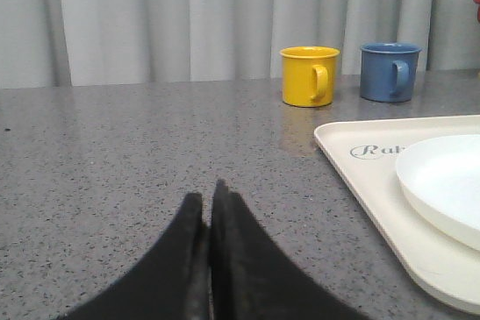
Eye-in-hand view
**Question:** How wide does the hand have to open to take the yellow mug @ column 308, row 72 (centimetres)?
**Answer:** 6.4 centimetres

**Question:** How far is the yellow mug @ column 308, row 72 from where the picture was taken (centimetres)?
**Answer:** 53.7 centimetres

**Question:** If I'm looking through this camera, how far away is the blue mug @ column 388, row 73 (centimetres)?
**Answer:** 54.9 centimetres

